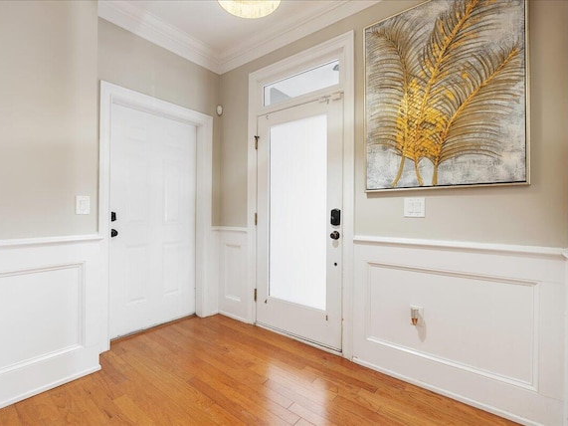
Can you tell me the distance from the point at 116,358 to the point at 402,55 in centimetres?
304

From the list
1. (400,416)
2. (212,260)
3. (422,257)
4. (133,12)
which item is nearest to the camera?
(400,416)

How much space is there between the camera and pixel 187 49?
2.80 m

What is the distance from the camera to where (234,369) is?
2.03m

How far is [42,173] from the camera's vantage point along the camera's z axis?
1.75 meters

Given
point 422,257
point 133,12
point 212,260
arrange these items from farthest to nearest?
point 212,260
point 133,12
point 422,257

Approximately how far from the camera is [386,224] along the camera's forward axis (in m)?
2.07

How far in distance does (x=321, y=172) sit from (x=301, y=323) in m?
1.34

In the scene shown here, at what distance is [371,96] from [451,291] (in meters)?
1.45

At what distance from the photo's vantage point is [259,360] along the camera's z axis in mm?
2164

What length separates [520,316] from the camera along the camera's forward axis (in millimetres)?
1625

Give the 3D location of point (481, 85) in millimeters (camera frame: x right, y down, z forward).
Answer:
(1153, -747, 1695)

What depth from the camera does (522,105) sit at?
5.20 ft

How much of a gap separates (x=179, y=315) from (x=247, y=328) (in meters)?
0.76

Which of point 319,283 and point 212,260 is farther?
point 212,260

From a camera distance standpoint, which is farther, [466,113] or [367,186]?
[367,186]

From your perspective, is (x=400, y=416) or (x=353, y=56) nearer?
(x=400, y=416)

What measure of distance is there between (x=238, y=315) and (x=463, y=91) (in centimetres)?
268

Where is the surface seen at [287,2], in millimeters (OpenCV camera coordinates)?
(28, -1710, 2296)

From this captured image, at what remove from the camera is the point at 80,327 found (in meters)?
1.92

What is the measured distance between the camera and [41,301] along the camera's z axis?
1752 millimetres

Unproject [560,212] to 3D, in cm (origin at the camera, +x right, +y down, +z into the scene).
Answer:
(143, 0, 152)

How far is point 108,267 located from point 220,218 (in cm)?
122
